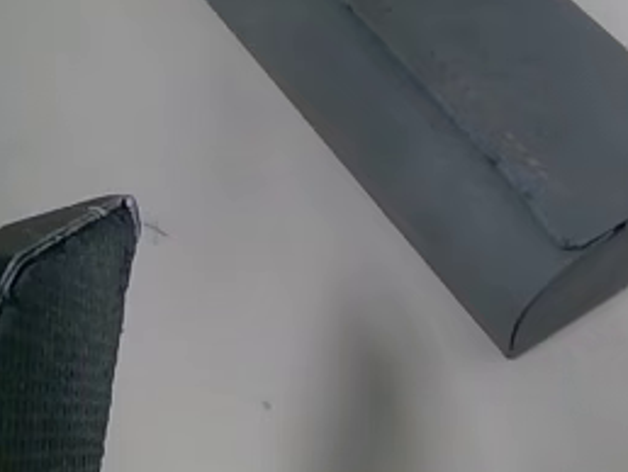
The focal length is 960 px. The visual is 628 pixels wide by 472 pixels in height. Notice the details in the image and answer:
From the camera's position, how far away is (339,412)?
0.533 ft

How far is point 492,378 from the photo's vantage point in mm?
168

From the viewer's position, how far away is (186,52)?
21.1 centimetres

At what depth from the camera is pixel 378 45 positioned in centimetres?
17.9

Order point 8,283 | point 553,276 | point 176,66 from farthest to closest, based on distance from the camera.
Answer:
point 176,66
point 553,276
point 8,283

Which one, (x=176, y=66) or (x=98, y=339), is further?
(x=176, y=66)

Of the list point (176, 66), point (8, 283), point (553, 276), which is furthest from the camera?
point (176, 66)

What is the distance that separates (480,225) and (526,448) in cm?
3.8

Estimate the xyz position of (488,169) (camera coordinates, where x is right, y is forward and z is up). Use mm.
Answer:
(30, 164, 12)

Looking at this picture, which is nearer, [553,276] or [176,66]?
[553,276]

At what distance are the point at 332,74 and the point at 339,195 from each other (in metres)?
0.024

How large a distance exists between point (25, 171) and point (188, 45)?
0.155 ft

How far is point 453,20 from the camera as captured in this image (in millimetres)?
180

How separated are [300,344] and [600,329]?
5.5cm

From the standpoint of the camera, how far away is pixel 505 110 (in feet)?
0.552

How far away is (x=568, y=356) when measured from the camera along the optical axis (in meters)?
0.171

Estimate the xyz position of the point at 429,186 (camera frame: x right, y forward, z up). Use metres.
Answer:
(0.021, 0.172, 0.009)

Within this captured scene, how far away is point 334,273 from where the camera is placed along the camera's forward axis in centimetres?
17.9

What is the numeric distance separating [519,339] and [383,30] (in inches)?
2.44

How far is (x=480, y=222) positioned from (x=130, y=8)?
10.1cm

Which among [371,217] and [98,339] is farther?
[371,217]

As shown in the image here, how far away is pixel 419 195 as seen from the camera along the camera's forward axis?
0.570 ft

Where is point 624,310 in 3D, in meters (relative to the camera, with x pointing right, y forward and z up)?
(0.058, 0.177, -0.014)
